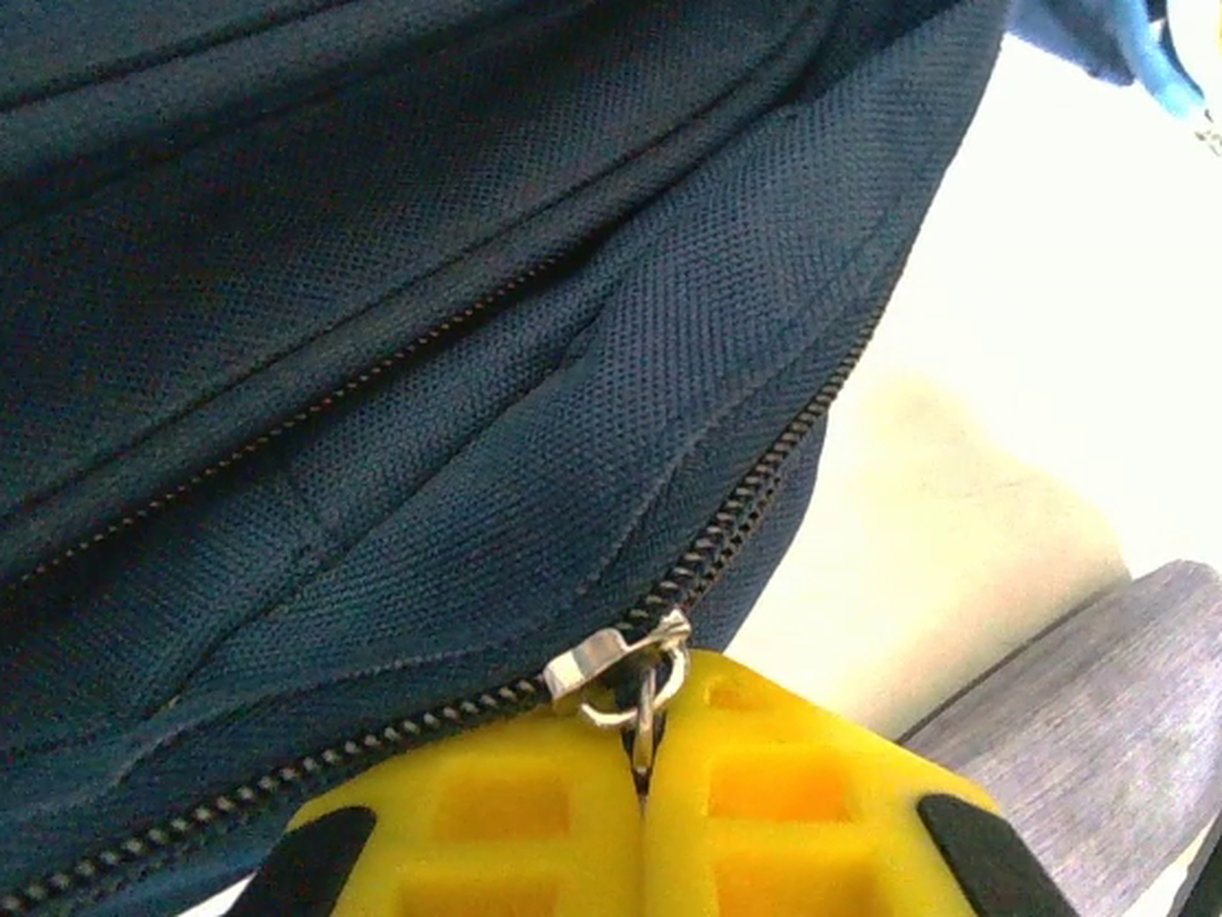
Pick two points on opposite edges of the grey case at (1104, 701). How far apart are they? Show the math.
Physical size ≈ 6.5 cm
Edge pixels: (1036, 635), (1218, 811)
Size in the image = √((1218 - 1036)² + (811 - 635)²) = 253 px
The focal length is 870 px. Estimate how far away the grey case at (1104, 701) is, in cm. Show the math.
Distance = focal length × physical size / size in the image = 870 × 6.5 / 253 = 22.4 cm
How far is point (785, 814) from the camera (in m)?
0.070
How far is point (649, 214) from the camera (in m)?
0.106
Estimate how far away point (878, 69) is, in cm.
10.3
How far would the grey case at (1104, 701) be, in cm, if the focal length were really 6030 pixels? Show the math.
Distance = focal length × physical size / size in the image = 6030 × 6.5 / 253 = 154.9 cm
